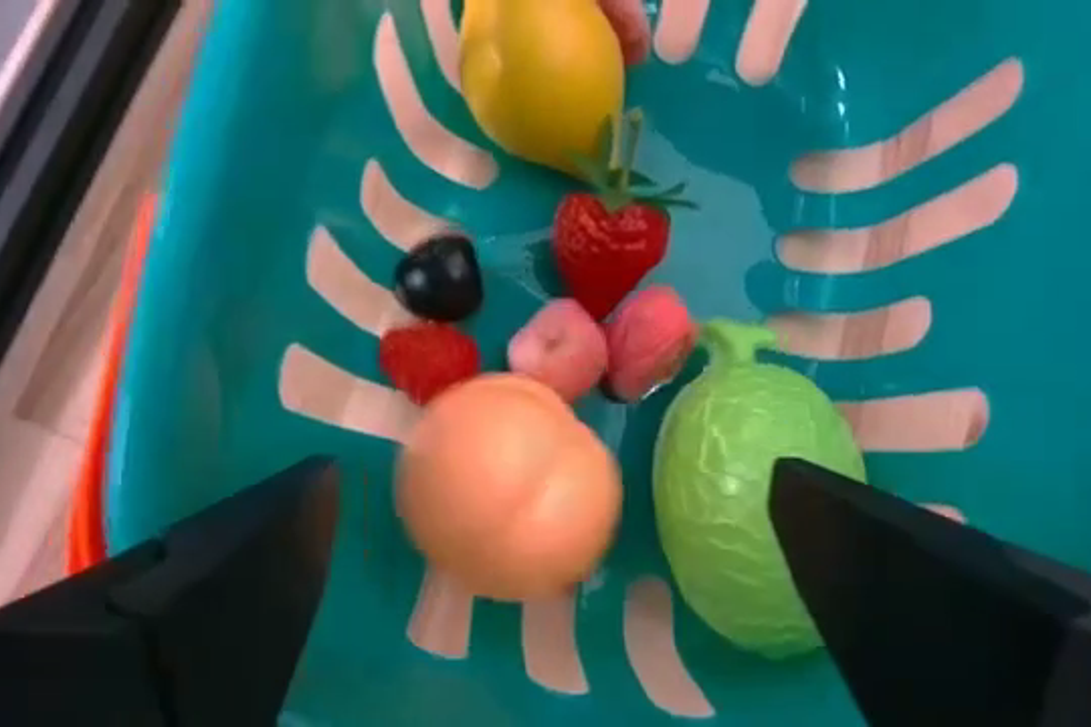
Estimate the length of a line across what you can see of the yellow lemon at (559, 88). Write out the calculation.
Actual span ~ 4.4 cm
Opposite edges: (461, 88), (623, 88)
Span in pixels = 623 - 461 = 162 px
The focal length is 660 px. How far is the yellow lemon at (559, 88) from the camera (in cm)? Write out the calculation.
Distance from the camera = focal length * actual span / span in pixels = 660 * 4.4 / 162 = 17.9 cm
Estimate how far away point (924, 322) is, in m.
0.166
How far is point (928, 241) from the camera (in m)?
0.170
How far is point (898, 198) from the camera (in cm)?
18.2
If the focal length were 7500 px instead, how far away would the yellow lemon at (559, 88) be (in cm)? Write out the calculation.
Distance from the camera = focal length * actual span / span in pixels = 7500 * 4.4 / 162 = 203.7 cm
